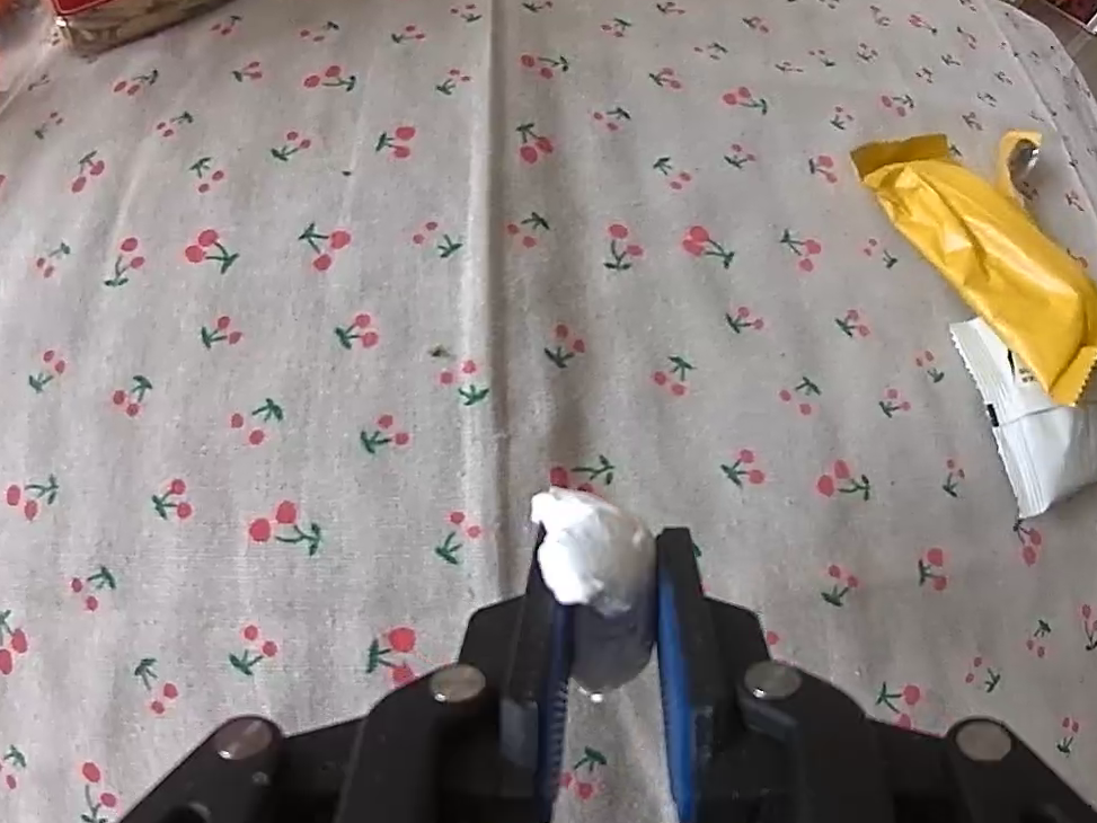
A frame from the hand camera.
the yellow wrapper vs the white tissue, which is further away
the yellow wrapper

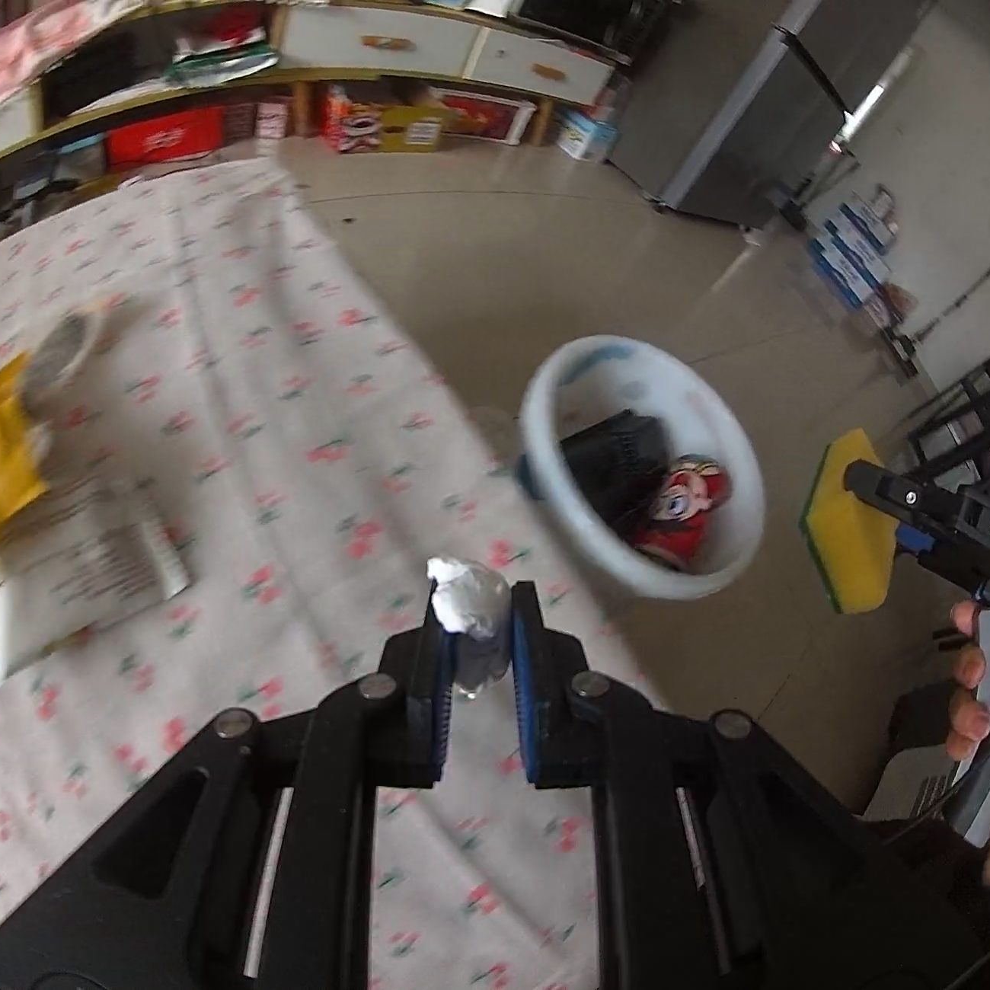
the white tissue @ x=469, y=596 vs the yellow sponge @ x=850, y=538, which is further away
the yellow sponge

